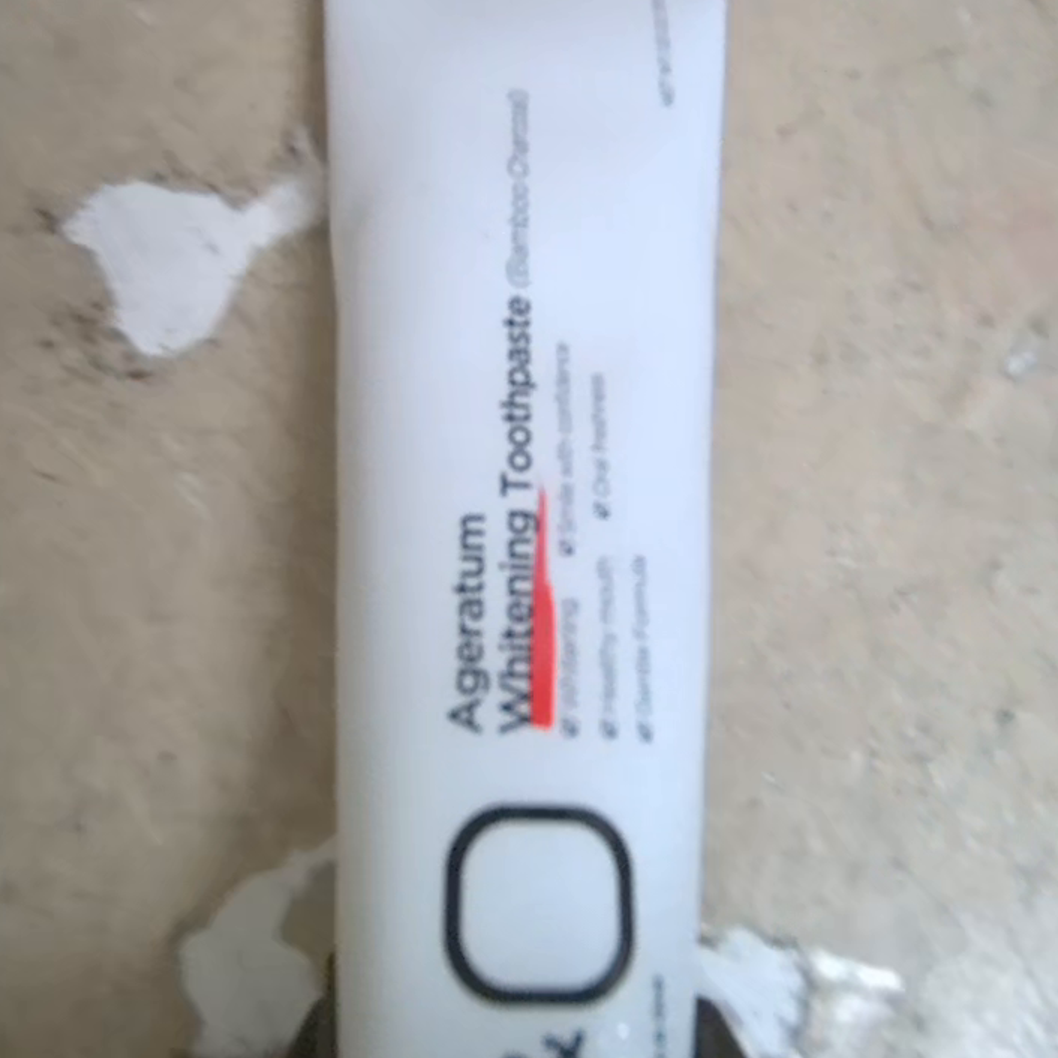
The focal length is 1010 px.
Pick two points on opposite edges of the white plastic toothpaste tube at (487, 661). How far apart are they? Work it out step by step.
Real size: about 3.2 cm
Endpoints: (339, 661), (706, 661)
Size in pixels = 706 - 339 = 367 px
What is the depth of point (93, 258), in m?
0.114
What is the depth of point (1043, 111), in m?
0.132
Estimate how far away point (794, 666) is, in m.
0.112
